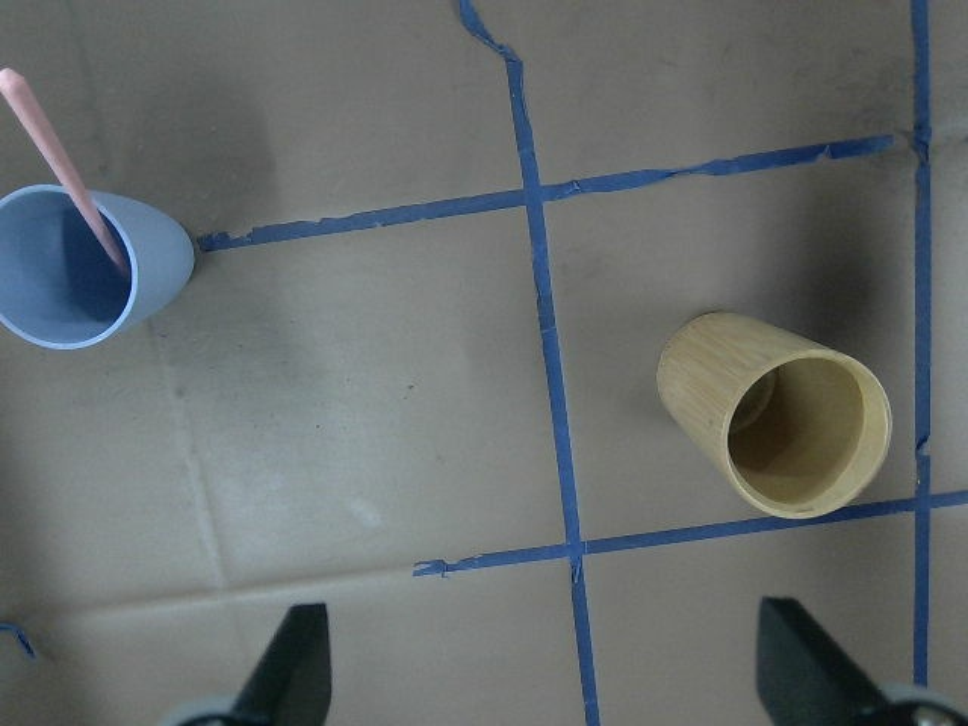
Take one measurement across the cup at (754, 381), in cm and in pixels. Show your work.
Actual size ≈ 13.7 cm
Edge pixels: (693, 320), (861, 488)
Size in pixels = √((861 − 693)² + (488 − 320)²) = 238 px
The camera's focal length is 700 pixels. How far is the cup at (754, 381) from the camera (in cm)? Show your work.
Depth = focal length × actual size / size in pixels = 700 × 13.7 / 238 = 40.3 cm
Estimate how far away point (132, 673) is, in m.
0.501
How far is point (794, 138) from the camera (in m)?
0.420
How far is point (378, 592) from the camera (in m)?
0.486
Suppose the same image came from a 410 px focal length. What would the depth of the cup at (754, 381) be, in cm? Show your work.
Depth = focal length × actual size / size in pixels = 410 × 13.7 / 238 = 23.6 cm
